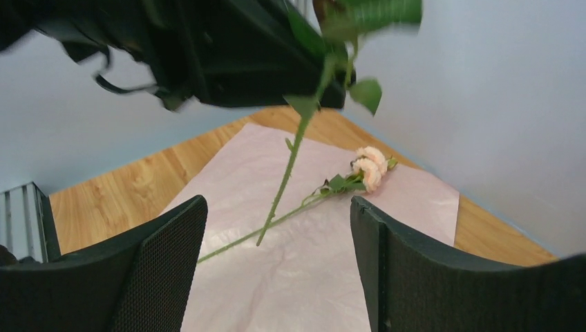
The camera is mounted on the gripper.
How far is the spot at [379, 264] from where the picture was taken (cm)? 10.1 cm
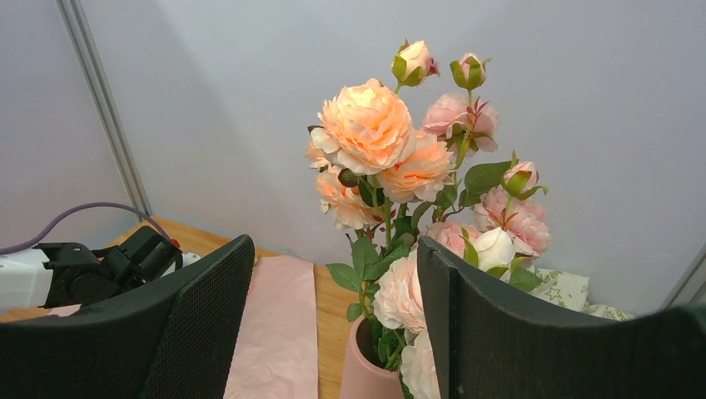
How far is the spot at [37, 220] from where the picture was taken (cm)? 77.9 cm
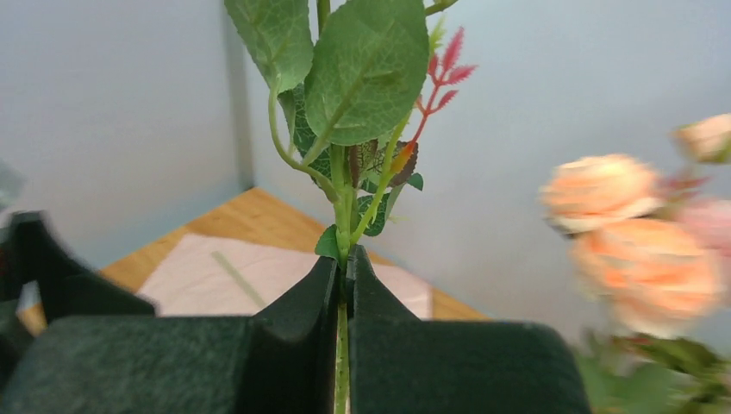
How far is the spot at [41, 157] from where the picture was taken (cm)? 59.7 cm
